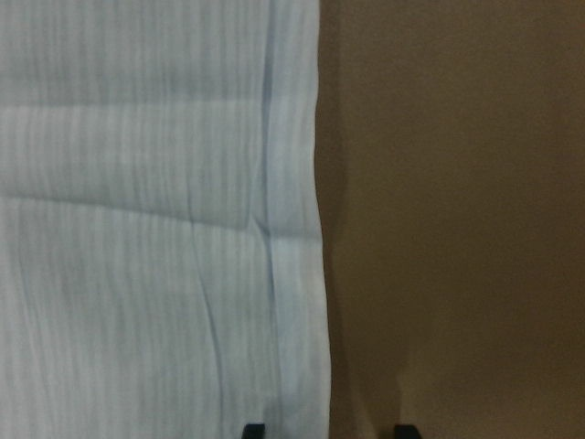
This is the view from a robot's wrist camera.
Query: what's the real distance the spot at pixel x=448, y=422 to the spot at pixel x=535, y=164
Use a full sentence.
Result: The Euclidean distance from the spot at pixel x=448, y=422 to the spot at pixel x=535, y=164 measures 96 millimeters.
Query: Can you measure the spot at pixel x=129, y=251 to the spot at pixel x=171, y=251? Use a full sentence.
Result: As the crow flies, the spot at pixel x=129, y=251 to the spot at pixel x=171, y=251 is 14 millimeters.
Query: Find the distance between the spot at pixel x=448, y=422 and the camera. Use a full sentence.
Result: From the look of it, the spot at pixel x=448, y=422 is 152 millimeters from the camera.
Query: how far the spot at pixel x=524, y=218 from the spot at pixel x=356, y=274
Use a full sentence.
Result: The segment joining the spot at pixel x=524, y=218 and the spot at pixel x=356, y=274 has a length of 60 millimeters.
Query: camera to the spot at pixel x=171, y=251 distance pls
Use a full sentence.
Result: Measured from the camera, the spot at pixel x=171, y=251 is 141 millimeters away.
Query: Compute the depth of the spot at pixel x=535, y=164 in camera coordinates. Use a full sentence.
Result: In this image, the depth of the spot at pixel x=535, y=164 is roughly 143 millimeters.
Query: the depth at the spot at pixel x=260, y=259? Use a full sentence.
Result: Relative to the camera, the spot at pixel x=260, y=259 sits at a depth of 142 millimeters.
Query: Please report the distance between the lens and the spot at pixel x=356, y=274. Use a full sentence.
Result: The estimated depth of the spot at pixel x=356, y=274 from the camera is 145 millimeters.
